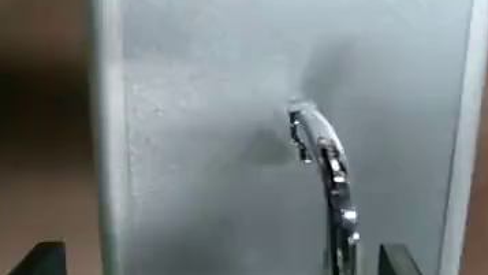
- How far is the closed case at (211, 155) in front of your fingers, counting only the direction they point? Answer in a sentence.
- Counting only the direction the gripper points, the closed case at (211, 155) is ahead of the jaw tips by 5.0cm.
